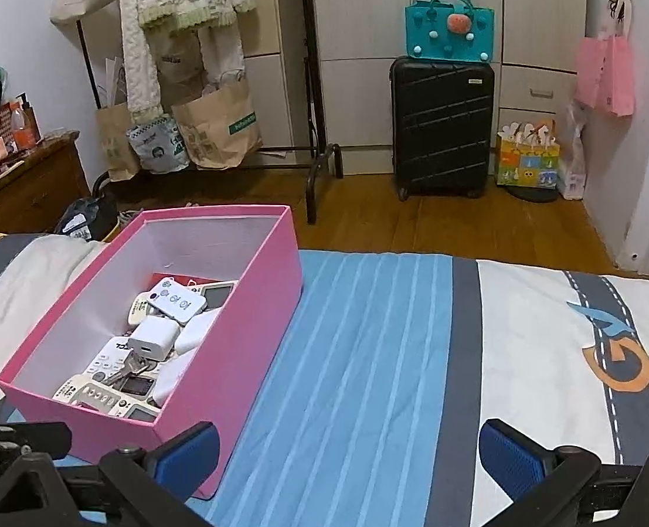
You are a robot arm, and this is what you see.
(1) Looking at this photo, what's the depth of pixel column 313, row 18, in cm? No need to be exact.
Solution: approximately 145 centimetres
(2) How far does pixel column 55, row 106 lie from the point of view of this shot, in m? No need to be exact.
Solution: approximately 1.44 metres
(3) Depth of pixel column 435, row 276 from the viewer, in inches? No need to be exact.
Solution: approximately 20 inches
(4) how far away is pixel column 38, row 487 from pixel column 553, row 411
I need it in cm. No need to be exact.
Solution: approximately 37 centimetres
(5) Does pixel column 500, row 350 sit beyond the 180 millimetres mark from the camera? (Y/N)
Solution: Y
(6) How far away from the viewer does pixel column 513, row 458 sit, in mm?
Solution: approximately 96 millimetres
